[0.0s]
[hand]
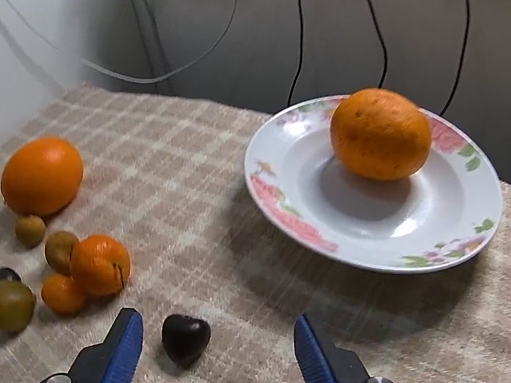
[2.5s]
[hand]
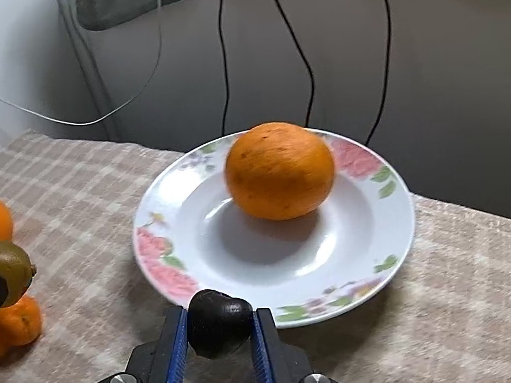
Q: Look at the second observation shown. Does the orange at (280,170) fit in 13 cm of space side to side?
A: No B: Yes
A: B
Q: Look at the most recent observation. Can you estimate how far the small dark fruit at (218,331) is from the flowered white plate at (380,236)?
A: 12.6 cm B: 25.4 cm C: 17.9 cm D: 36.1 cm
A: A
